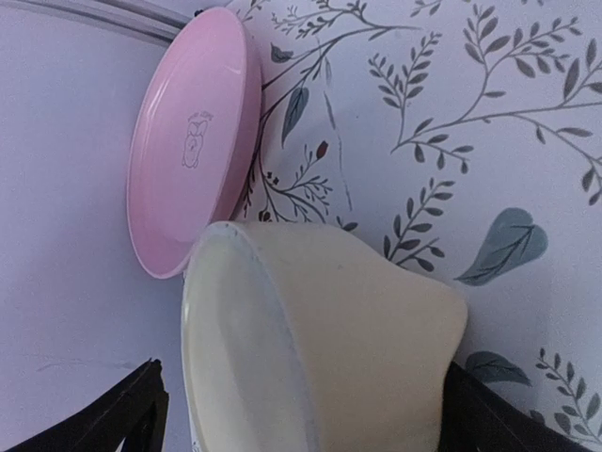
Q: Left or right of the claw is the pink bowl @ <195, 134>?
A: My answer: left.
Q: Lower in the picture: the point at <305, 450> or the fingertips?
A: In the picture, the point at <305, 450> appears lower than the fingertips.
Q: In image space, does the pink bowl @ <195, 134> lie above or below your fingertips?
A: The pink bowl @ <195, 134> appears above the fingertips in the image.
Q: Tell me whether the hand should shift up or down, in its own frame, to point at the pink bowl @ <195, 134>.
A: It's up in the gripper's frame.
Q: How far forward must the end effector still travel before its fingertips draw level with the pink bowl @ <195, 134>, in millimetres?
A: 172 mm or so.
